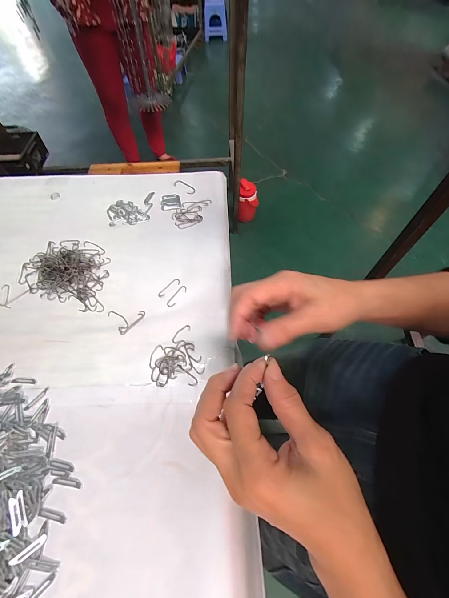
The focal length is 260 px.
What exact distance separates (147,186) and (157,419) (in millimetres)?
418

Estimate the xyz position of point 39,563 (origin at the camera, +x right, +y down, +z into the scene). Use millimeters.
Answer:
(-179, 256, 253)

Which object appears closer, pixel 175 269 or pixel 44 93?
pixel 175 269

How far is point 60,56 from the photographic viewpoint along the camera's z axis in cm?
108.8

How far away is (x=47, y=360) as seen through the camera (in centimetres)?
35.2

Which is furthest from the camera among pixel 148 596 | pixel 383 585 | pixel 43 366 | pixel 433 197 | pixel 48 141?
pixel 48 141

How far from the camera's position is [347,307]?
230mm

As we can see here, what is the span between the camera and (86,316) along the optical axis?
0.38 m

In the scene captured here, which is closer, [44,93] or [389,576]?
[389,576]

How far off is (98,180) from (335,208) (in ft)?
6.17

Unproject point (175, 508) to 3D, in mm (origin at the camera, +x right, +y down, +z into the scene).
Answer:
(-52, 220, 275)

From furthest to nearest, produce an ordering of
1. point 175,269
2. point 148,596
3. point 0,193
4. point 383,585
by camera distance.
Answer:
1. point 0,193
2. point 175,269
3. point 148,596
4. point 383,585

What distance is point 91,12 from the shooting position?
735 mm

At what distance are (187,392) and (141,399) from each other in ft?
0.19

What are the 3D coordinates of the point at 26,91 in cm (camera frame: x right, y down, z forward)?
(-110.4, -115.3, 145.7)

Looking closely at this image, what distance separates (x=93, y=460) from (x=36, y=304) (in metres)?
0.24

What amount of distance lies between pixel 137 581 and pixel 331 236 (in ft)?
6.59

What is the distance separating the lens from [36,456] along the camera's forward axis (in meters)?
0.30

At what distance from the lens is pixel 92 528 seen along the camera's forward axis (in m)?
0.27

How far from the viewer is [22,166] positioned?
37.94 inches

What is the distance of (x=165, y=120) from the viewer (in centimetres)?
160.1

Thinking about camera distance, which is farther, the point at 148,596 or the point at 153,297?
the point at 153,297

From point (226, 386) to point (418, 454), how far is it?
254 millimetres
